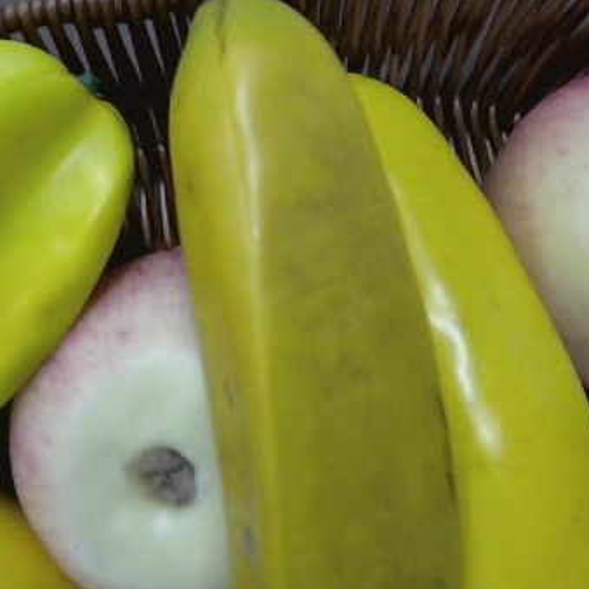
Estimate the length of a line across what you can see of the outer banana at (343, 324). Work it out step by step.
True size ~ 4.0 cm
Endpoints: (202, 340), (422, 316)
Size in pixels = sqrt((422 - 202)**2 + (340 - 316)**2) = 221 px
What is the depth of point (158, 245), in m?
0.229
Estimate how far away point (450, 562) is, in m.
0.136
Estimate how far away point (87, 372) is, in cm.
16.3
